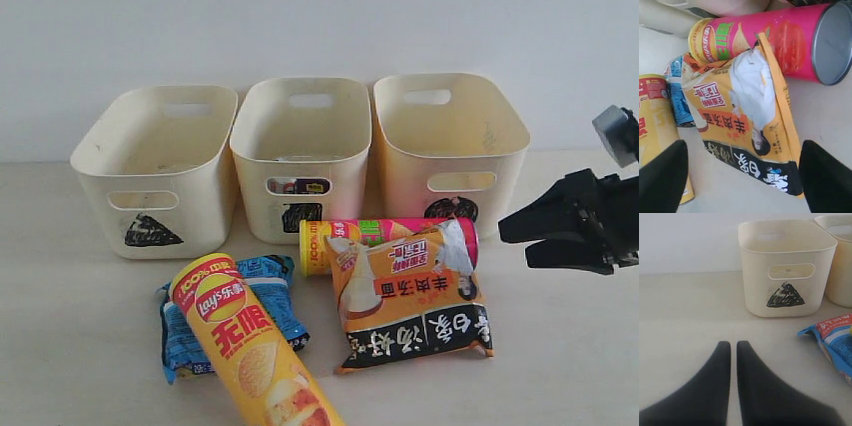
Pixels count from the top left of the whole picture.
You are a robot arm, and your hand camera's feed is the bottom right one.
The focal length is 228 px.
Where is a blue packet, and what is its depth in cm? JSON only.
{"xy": [851, 351], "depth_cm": 30.8}
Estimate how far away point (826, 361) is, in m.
0.362
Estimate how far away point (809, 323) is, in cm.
44.9
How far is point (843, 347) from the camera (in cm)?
31.7
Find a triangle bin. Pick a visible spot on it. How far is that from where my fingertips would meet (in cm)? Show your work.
Where the fingertips would meet: pixel (737, 365), depth ≈ 12.0 cm
Triangle bin: pixel (786, 263), depth ≈ 38.3 cm
Forward = object depth - fingertip depth = 38.3 - 12.0 = 26.3 cm
Right of the fingertips ≈ 8.6 cm
Down from the fingertips ≈ -9.9 cm
Straight-line distance = sqrt(forward^2 + right^2 + down^2) = sqrt(26.3^2 + 8.6^2 + (-9.9)^2) = 29.4 cm
